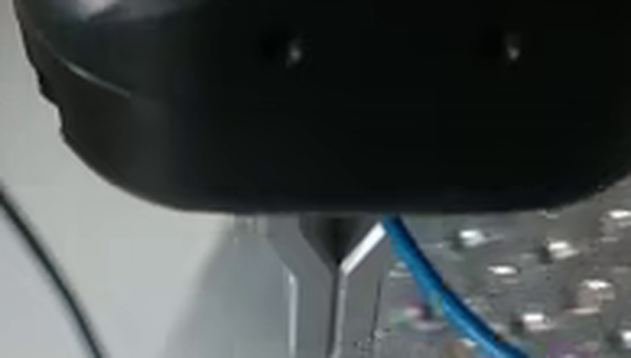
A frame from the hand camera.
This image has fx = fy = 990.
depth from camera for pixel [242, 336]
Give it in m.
Around 0.229 m

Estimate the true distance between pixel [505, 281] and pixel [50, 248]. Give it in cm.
Around 12.7 cm

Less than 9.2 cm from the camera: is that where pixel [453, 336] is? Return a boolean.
False

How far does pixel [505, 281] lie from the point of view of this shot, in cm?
Around 22.2 cm

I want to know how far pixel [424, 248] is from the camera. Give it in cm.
Around 23.4 cm

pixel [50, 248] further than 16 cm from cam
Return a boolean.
True

